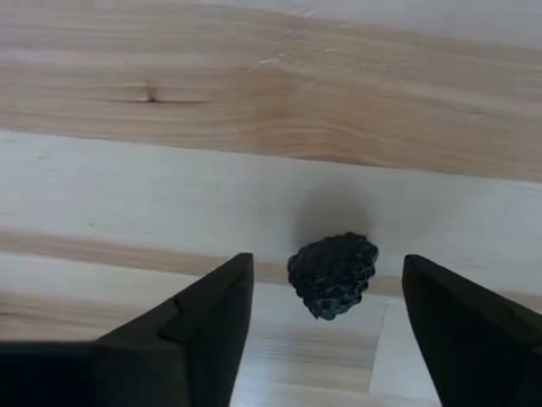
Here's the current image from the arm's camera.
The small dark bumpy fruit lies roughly 0.7 cm from the fingertips.
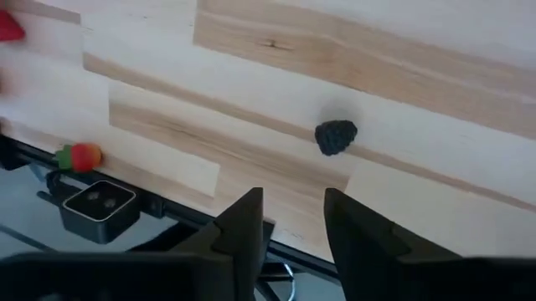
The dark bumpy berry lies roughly 7.6 cm from the fingertips.
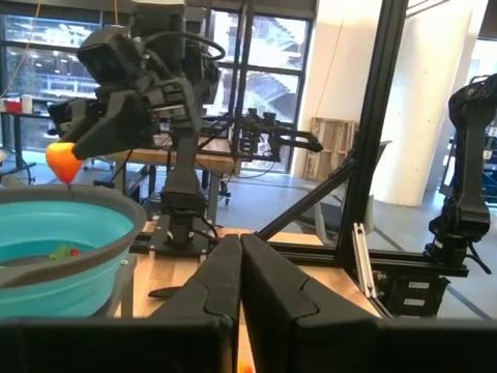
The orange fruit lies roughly 23.2 cm from the fingertips.
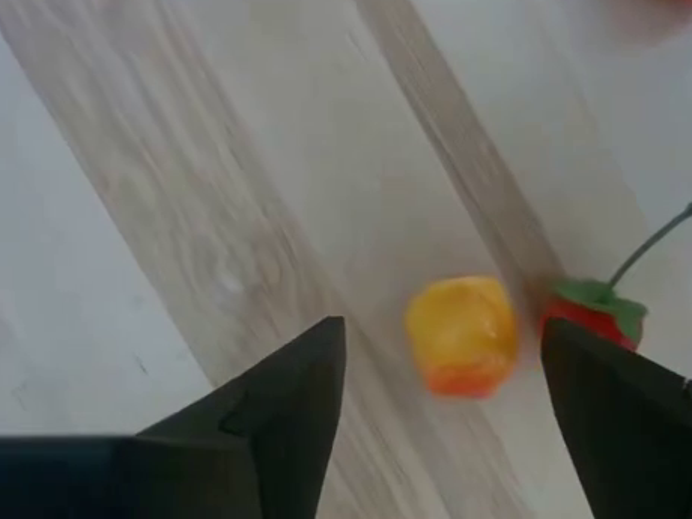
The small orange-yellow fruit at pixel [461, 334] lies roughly 0.5 cm from the fingertips.
